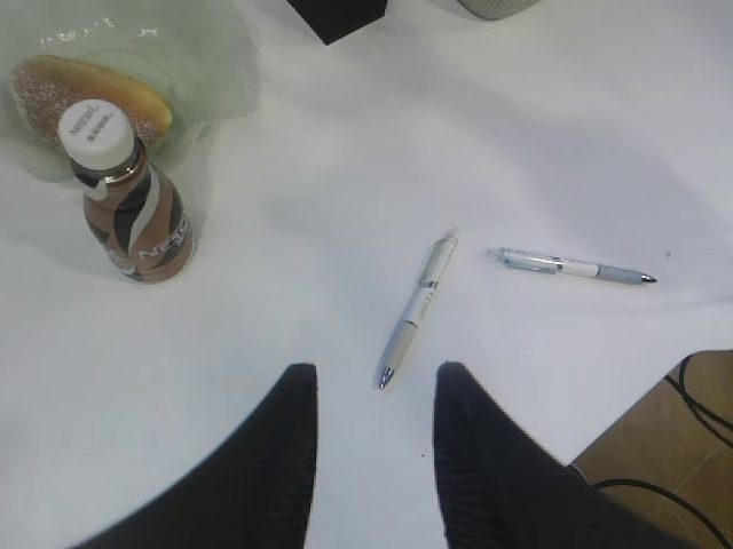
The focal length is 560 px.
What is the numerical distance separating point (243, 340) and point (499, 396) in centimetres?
19.8

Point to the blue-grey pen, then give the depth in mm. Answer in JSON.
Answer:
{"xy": [569, 267], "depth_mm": 475}

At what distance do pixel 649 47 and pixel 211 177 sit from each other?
1.533 ft

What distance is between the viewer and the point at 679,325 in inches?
18.87

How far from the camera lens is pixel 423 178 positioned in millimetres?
490

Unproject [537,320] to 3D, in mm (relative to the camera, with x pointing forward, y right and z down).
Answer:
(459, 139, 53)

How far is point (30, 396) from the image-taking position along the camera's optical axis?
0.379 m

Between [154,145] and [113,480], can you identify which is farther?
[154,145]

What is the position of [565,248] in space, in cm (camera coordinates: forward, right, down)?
(48.8, 17.1, -0.6)

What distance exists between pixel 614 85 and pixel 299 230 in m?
0.353

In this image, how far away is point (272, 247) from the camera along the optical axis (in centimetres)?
44.5

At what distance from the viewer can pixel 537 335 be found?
0.455 meters

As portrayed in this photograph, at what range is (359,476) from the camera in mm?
395

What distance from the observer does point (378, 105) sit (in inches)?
20.07

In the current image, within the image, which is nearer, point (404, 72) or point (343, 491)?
point (343, 491)

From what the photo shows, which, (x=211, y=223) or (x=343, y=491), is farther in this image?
(x=211, y=223)

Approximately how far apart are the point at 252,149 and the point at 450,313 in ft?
0.700

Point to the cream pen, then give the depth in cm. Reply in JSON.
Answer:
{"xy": [417, 309], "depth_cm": 43.6}

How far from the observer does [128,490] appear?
369 mm
